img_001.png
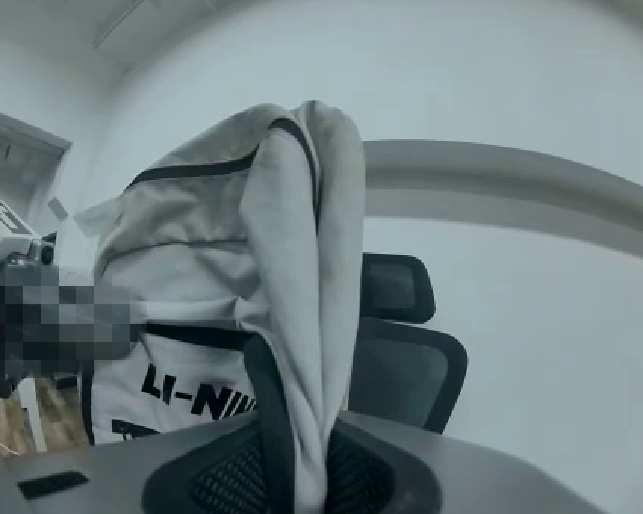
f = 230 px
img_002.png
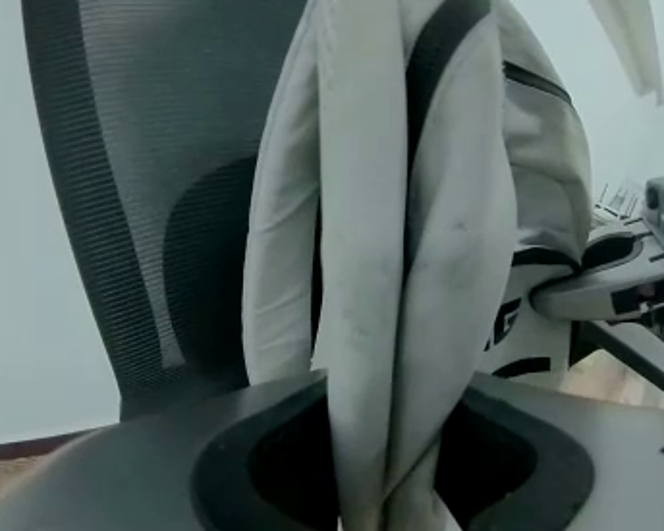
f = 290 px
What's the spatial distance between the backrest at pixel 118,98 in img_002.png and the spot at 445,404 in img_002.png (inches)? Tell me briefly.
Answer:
The distance is about 10.3 in.
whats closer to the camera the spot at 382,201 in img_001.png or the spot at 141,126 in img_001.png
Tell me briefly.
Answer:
The spot at 382,201 in img_001.png.
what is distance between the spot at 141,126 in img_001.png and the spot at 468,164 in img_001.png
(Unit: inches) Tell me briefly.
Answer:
55.5 in
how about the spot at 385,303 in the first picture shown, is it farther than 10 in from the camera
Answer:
yes
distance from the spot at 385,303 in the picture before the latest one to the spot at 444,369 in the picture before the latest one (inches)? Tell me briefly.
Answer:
~7.9 in
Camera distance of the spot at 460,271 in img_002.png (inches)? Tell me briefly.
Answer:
Approximately 3.0 in.
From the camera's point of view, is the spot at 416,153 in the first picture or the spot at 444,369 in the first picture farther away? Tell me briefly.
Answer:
I think the spot at 416,153 in the first picture.
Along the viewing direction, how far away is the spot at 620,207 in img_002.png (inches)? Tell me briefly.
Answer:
Roughly 75.9 in.
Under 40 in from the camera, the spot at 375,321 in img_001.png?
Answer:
yes
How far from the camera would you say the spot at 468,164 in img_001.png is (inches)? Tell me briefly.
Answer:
22.5 in from the camera.
